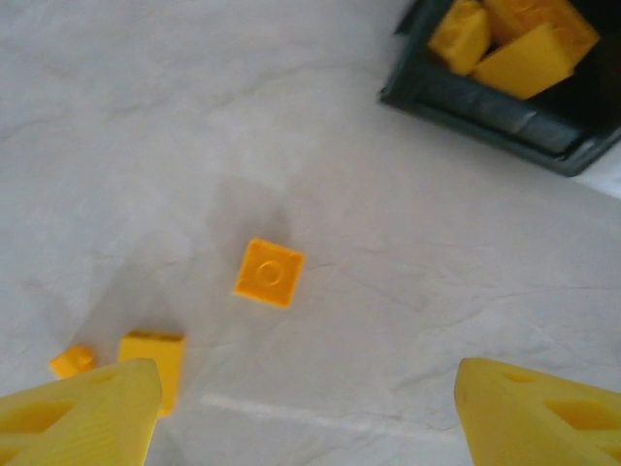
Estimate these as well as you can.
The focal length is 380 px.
Rotate the picture 90 degrees anticlockwise: which edge, top or bottom, is the yellow brick seen at x=529, y=65 now closer to? Answer: Top.
Sliding a ruler held flat across the picture from its top edge downward, which of the yellow lego seen at x=270, y=272 or the yellow brick seen at x=529, y=65 does the ruler reach first? Answer: The yellow brick.
To set a cup at the far left of the pair in the image, next to which object should it go, the yellow tile seen at x=76, y=361 or the yellow lego seen at x=270, y=272? Answer: The yellow tile.
Suppose I rotate this shot 90° counterclockwise to make it portrait. Will the yellow lego seen at x=270, y=272 sit higher or lower in the frame than the yellow tile seen at x=76, y=361? Answer: Higher.
